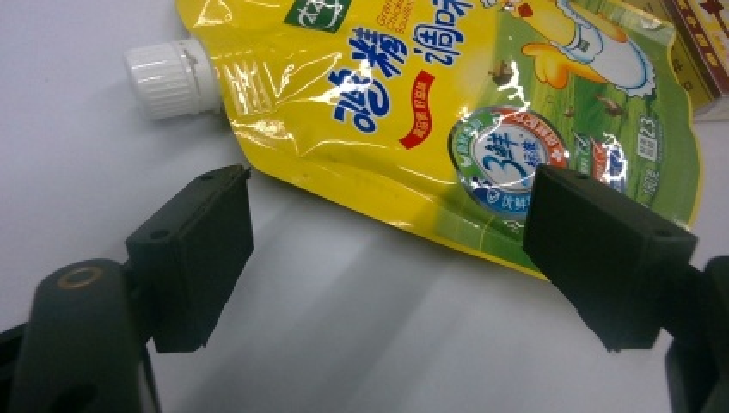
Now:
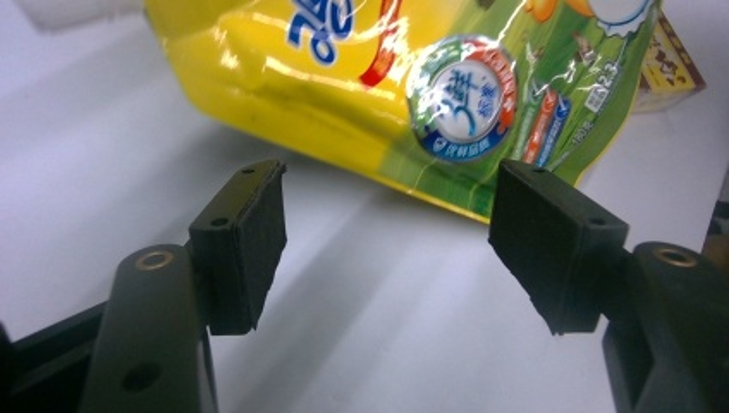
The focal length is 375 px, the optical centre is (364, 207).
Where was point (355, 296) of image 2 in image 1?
[405, 319]
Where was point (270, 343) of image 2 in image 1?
[311, 370]
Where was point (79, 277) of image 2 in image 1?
hidden
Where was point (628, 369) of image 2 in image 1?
on the gripper
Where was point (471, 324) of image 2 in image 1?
[532, 355]
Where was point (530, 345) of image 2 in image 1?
[595, 381]
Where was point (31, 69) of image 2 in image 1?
[57, 47]
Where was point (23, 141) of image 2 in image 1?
[45, 128]
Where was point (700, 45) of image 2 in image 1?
out of view
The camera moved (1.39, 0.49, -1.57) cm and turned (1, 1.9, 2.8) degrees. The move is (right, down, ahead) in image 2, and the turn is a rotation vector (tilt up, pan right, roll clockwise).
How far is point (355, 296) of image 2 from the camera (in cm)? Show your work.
Same point in image 1: (405, 319)
Lens distortion: small
Corrected for the turn = (405, 319) rotated by (-1, -1.9, -2.8) degrees = (398, 324)
Parallax in x = 398 - 355 = 43 px
Pixels from centre = 398 - 364 = 34 px
Depth = (focal length * move right - pixels from centre * move ahead) / parallax = (375 * 1.39 - 34 * (-1.57)) / 43 = (521.25 - (-53.38)) / 43 = 574.63 / 43 = 13.4 cm
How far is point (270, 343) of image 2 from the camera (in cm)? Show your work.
Same point in image 1: (311, 370)
Lens distortion: small
Corrected for the turn = (311, 370) rotated by (-1, -1.9, -2.8) degrees = (306, 381)
Parallax in y = 381 - 343 = 38 px
Pixels from centre = 381 - 207 = 174 px
Depth = (focal length * move down - pixels from centre * move ahead) / parallax = (375 * 0.49 - 174 * (-1.57)) / 38 = (183.75 - (-273.18)) / 38 = 456.93 / 38 = 12.0 cm
